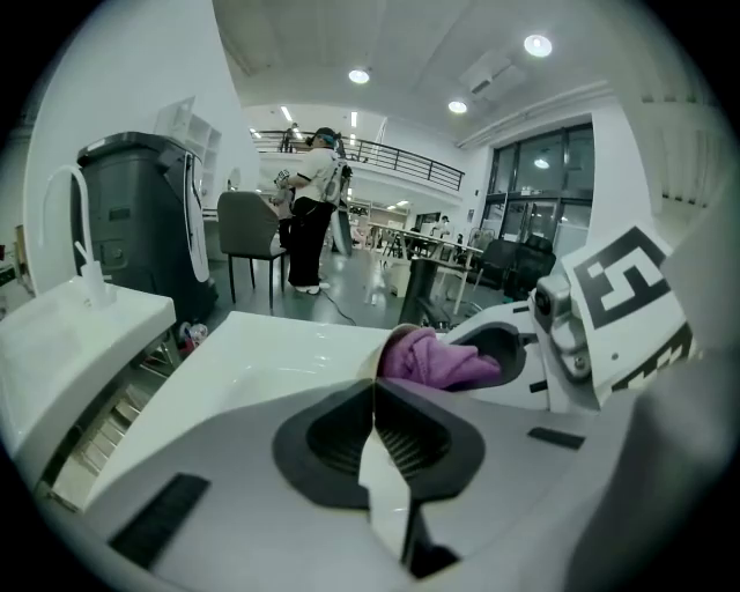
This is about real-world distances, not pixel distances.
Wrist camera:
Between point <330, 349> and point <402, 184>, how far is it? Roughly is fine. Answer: Close to 567 centimeters.
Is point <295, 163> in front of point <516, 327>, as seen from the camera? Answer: Nope.
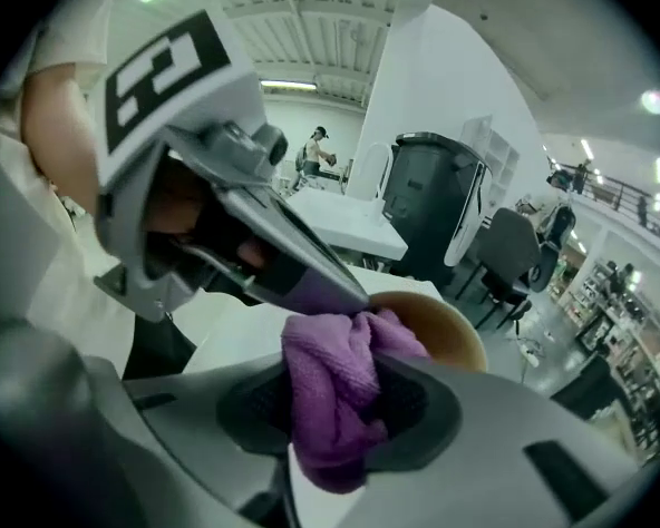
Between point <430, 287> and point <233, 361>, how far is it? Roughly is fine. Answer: Close to 41 centimeters.
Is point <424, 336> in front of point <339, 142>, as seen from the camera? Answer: Yep.
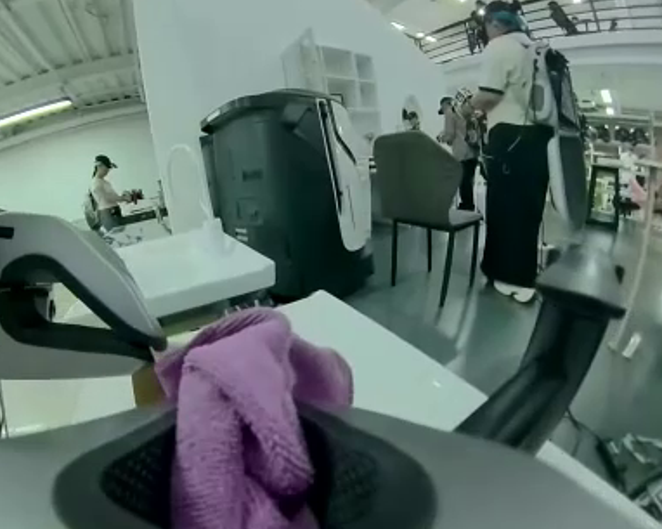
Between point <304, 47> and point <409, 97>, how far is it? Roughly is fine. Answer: Close to 158 centimeters.
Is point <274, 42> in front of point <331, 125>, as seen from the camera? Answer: Nope.
